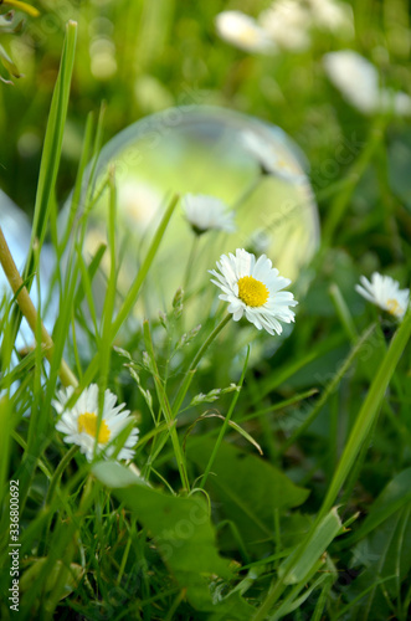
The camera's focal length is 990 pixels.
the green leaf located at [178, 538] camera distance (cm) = 25.3
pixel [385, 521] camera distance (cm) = 32.0
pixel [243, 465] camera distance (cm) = 31.7
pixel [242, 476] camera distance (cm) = 31.8
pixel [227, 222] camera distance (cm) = 35.4
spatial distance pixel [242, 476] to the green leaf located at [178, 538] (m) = 0.068
